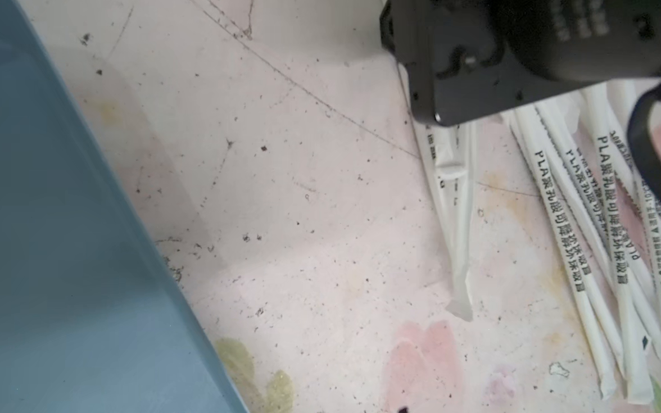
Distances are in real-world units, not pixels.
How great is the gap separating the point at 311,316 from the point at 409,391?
7.1 cm

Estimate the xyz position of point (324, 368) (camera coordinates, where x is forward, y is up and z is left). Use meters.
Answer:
(0.189, -0.078, 0.004)

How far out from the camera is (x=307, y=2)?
0.636 feet

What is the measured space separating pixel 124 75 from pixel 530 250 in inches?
9.41

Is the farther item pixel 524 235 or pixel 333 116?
pixel 524 235

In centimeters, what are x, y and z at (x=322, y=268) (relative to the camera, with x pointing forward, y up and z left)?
(19.1, -3.0, 0.5)

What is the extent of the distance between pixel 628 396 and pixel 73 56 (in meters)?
0.38

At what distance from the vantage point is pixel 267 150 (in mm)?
183

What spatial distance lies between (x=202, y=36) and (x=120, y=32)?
0.04 meters

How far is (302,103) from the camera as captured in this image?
0.19m

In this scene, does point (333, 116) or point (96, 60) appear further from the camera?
point (333, 116)

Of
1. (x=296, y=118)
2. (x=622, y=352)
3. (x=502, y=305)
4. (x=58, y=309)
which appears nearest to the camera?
(x=58, y=309)

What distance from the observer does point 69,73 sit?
0.15 m

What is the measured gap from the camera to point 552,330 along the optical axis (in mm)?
247

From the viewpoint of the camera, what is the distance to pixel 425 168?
0.708ft

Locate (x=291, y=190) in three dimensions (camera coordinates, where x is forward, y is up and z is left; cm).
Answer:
(18.7, 0.7, 2.0)

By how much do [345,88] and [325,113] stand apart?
0.056 ft

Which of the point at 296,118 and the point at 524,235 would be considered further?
the point at 524,235

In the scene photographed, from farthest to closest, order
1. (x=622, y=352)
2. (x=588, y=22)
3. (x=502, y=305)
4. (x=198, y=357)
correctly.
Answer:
(x=622, y=352) > (x=502, y=305) > (x=198, y=357) > (x=588, y=22)

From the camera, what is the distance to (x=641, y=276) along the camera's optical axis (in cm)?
27.6

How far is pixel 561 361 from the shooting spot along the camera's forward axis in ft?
0.82

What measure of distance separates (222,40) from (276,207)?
7.7 centimetres

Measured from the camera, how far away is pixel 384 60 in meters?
0.21
